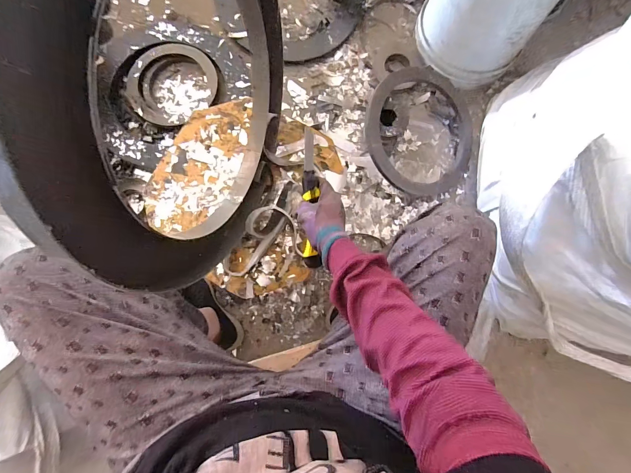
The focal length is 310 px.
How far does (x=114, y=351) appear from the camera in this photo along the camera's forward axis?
41.2 centimetres

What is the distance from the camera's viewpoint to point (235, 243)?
1.854 feet

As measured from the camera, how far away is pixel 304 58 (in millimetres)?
948

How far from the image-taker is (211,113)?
628mm

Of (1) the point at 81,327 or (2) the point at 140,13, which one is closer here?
(1) the point at 81,327

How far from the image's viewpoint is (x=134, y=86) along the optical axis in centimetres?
89.7

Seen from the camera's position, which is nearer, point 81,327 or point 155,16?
point 81,327

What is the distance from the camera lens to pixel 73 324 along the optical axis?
1.314 ft

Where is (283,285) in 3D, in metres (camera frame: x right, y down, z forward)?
(-0.062, 0.093, 0.582)

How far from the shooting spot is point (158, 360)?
42.7 cm

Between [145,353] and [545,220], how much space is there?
0.708 metres

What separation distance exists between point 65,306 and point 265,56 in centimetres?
45.4

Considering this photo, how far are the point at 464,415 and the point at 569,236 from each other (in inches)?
18.14

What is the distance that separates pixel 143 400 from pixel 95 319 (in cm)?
12.6

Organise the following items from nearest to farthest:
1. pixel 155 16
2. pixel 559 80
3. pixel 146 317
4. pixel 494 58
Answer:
pixel 146 317 → pixel 559 80 → pixel 494 58 → pixel 155 16

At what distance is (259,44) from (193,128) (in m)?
0.241

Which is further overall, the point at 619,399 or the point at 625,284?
the point at 619,399

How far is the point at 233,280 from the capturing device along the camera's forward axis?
57.7 centimetres

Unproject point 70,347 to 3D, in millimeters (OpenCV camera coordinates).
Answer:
(-313, 141, 389)

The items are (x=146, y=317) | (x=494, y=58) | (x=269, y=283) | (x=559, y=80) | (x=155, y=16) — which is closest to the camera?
(x=146, y=317)

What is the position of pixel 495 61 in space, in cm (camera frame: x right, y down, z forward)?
(49.0, -47.8, 83.3)

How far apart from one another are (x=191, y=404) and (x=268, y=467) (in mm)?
194

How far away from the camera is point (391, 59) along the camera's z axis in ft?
3.092
